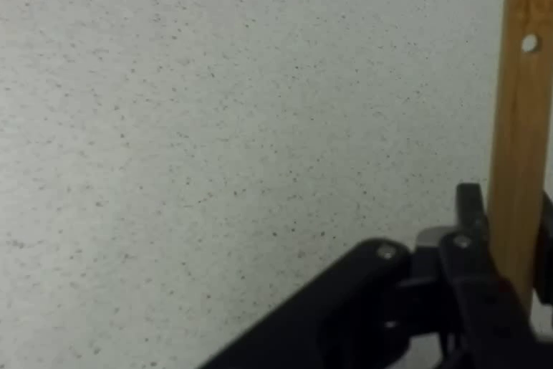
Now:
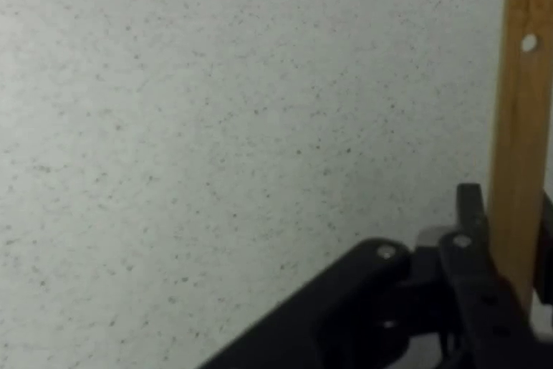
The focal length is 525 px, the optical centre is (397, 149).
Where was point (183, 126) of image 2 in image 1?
[167, 205]
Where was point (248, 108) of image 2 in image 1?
[231, 190]
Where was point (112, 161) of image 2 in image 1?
[92, 239]
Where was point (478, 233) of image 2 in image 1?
on the gripper
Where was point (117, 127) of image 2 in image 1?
[101, 205]
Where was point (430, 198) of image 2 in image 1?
hidden
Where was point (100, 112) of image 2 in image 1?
[85, 189]
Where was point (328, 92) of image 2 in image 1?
[308, 177]
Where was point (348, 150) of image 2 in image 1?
[325, 234]
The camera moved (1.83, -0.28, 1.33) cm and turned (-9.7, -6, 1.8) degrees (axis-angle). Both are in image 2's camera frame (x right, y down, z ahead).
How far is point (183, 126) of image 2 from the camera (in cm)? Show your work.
Same point in image 1: (167, 205)
Lens distortion: small
Corrected for the turn = (167, 205) rotated by (9.7, 6, -1.8) degrees = (231, 121)
Disparity in x = 231 - 183 = 48 px
Pixels from centre = 231 - 397 = -166 px
Depth = (focal length * move right - pixels from centre * move ahead) / disparity = (525 * 1.83 - (-166) * 1.33) / 48 = (960.75 - (-220.78)) / 48 = 1181.53 / 48 = 24.6 cm
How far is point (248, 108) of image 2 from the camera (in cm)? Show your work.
Same point in image 1: (231, 190)
Lens distortion: small
Corrected for the turn = (231, 190) rotated by (9.7, 6, -1.8) degrees = (290, 105)
Disparity in x = 290 - 248 = 42 px
Pixels from centre = 290 - 397 = -107 px
Depth = (focal length * move right - pixels from centre * move ahead) / disparity = (525 * 1.83 - (-107) * 1.33) / 42 = (960.75 - (-142.31)) / 42 = 1103.06 / 42 = 26.3 cm
